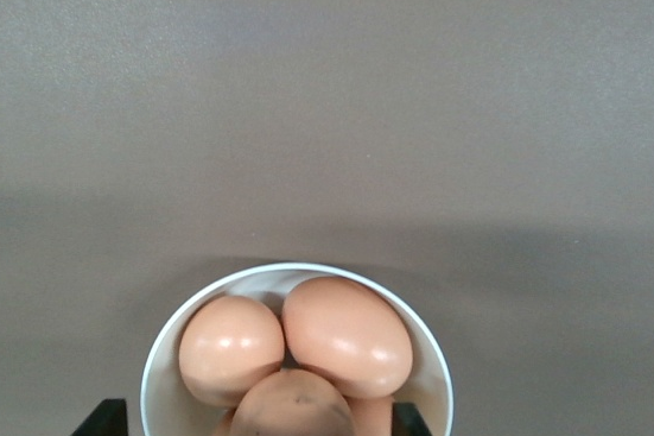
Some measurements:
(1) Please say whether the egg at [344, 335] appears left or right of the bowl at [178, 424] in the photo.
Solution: right
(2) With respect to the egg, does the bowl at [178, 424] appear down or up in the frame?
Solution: down
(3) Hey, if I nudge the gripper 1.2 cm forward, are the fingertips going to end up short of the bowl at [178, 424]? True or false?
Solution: true
